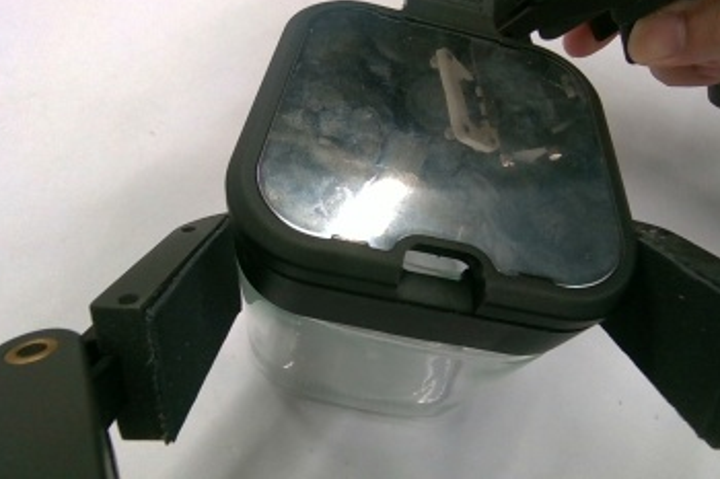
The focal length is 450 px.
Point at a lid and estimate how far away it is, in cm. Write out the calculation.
Pixel: (439, 140)
Edges: (276, 111), (611, 178)
Size in pixels = √((611 - 276)² + (178 - 111)²) = 342 px
True size ≈ 6.5 cm
Depth = focal length · true size / size in pixels = 450 · 6.5 / 342 = 8.6 cm
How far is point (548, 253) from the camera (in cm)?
7.5
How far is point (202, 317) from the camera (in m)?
0.08
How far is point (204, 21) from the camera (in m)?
0.23
